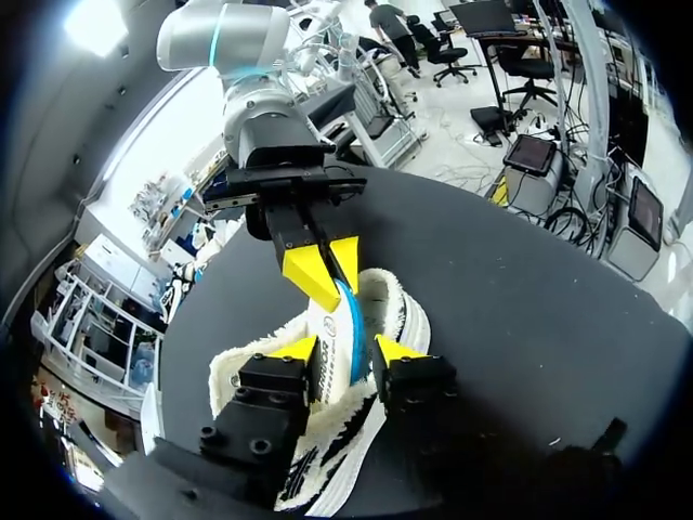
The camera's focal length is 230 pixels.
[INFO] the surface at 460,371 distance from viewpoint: 0.131 m
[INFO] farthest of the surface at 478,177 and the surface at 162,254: the surface at 162,254
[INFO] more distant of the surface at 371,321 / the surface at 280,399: the surface at 371,321
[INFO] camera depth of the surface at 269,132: 0.164 m
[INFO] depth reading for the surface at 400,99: 1.975 m
